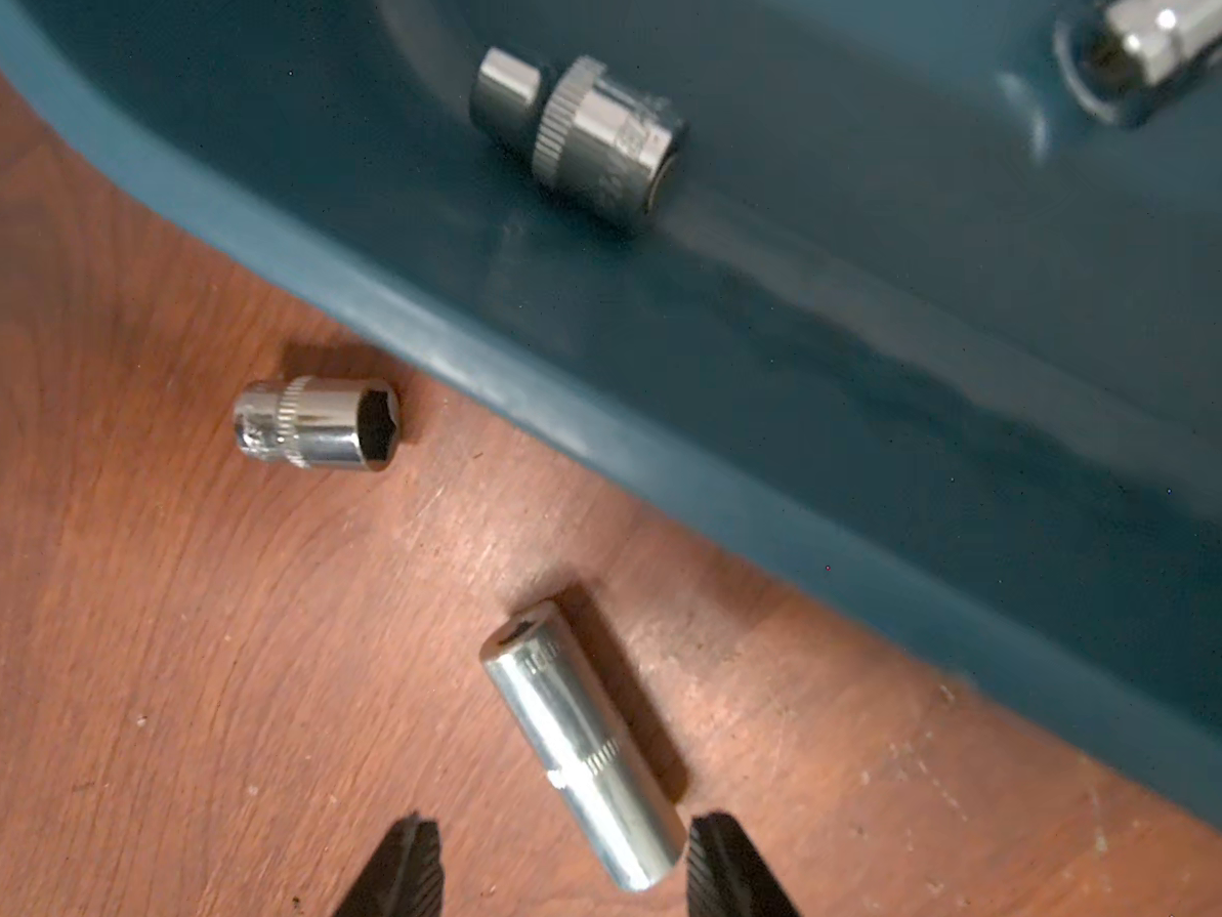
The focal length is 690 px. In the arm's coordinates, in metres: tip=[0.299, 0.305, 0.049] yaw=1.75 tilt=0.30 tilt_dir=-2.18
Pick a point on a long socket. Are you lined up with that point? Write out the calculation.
Long socket: pixel (580, 749)
Going straight down, the gripper lands at: (612, 749)
Offset right in the image ≈ -0.006 m
Offset up in the image ≈ 0.000 m
Image right, in the arm's axes = (cos(yaw), sin(yaw)) = (cos(1.75), sin(1.75)) = (-0.178, 0.984)
Image up, in the arm's axes = (-sin(yaw), cos(yaw)) = (-0.984, -0.178)
Move = offset right × image right + offset up × image up = -0.006 × (-0.178, 0.984) + 0.000 × (-0.984, -0.178) = (0.001, -0.006) m
Target = tip + move = (0.299, 0.305) + (0.001, -0.006) = (0.300, 0.299) m
Length of the move = √(0.001² + (-0.006)²) = 0.006 m
Lined up (within 0.02 m)? 0.006 < 0.02, so yes
